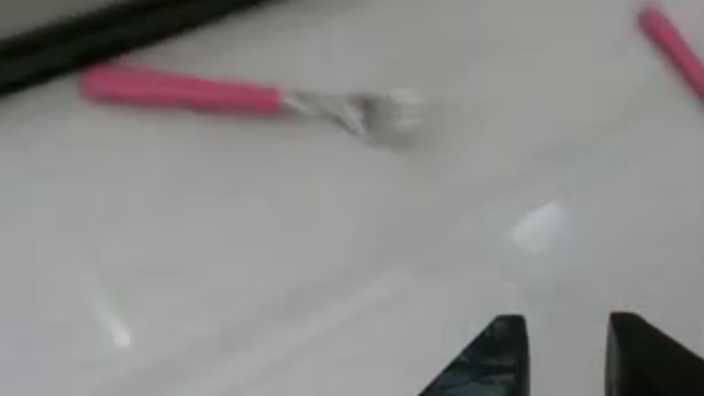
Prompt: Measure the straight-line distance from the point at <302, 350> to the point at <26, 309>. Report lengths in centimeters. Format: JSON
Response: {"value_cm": 12}

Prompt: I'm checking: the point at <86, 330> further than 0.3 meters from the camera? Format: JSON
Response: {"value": true}

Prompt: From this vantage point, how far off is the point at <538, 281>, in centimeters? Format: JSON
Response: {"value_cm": 42}

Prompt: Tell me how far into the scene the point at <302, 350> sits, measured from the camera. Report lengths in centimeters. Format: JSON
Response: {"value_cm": 38}

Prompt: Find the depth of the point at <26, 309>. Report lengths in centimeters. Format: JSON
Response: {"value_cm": 36}

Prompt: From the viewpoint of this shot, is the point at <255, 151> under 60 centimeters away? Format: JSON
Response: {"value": true}

